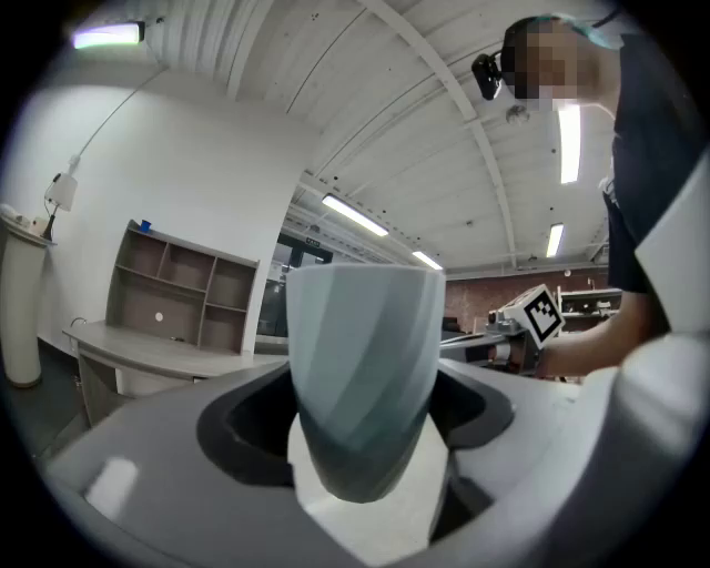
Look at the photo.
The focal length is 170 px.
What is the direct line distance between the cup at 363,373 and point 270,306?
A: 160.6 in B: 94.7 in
A

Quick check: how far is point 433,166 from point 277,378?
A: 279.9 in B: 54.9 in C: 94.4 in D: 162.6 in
C

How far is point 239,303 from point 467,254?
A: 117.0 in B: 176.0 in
B

